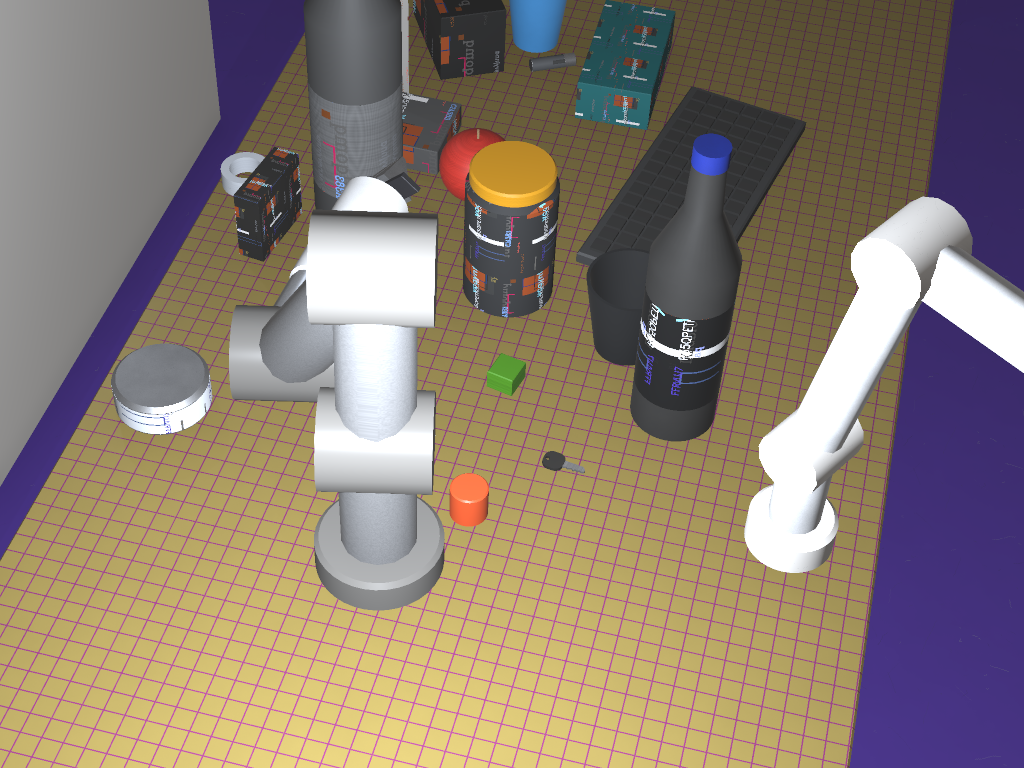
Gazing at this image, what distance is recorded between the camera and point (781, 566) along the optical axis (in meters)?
1.438

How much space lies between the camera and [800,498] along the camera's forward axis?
1397 mm

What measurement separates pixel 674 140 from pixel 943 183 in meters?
1.089

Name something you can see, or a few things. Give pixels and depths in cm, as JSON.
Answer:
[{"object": "jar", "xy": [510, 228], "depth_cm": 155.2}]

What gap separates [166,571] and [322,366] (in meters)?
0.214

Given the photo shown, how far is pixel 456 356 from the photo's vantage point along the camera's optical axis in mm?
1603

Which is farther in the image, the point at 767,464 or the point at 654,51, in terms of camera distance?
the point at 654,51

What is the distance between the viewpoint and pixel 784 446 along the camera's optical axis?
1356 mm

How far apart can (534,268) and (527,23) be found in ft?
1.362

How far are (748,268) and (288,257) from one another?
1.461ft

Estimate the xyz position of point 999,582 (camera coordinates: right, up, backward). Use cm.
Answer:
(61.9, -25.2, -222.2)

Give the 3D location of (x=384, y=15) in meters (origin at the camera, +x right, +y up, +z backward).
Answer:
(-0.113, 0.327, -1.553)

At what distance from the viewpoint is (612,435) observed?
5.065ft

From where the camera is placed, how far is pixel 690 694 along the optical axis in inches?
53.58

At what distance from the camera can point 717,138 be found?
4.447 ft

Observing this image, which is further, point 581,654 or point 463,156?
point 463,156

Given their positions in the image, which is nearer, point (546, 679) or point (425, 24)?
point (546, 679)

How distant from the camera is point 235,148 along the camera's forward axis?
275.7 centimetres
